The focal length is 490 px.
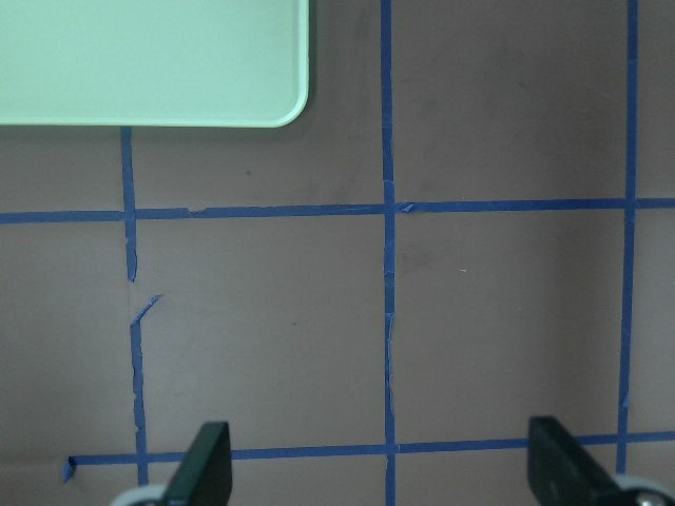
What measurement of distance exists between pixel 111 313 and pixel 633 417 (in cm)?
53.1

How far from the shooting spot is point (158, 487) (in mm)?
481

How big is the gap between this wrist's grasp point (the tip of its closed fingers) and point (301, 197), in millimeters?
329

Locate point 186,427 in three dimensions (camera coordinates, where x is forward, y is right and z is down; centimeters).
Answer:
(47.7, -14.9, 16.9)

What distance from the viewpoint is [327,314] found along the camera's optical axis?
0.476 m

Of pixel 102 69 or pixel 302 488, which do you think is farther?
pixel 302 488

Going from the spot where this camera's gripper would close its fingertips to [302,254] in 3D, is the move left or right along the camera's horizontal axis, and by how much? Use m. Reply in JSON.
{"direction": "left", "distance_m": 0.047}

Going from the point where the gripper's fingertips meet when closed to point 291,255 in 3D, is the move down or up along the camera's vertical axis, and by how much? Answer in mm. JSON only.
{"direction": "up", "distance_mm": 57}

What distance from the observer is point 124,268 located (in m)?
0.463

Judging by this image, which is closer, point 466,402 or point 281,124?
point 281,124

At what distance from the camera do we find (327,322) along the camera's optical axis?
0.477 m

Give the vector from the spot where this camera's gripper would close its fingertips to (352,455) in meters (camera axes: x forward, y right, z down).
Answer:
(0.328, 0.002, 0.143)

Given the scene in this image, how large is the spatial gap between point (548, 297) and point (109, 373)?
1.428ft

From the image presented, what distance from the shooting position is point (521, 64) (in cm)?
46.5

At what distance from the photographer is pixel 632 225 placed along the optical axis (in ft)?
1.585

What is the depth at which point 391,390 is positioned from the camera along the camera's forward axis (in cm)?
48.5

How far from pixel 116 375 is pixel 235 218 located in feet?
0.624

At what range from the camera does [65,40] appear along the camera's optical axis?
0.442m

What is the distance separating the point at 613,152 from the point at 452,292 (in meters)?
0.207

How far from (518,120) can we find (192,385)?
405 mm

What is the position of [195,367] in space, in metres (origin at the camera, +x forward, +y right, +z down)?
(0.473, -0.138, 0.109)

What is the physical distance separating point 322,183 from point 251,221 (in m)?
0.076

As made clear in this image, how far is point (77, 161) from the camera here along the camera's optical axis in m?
0.453

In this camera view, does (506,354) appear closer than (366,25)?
No

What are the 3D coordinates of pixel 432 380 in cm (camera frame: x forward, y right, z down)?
(48.6, 9.3, 12.4)
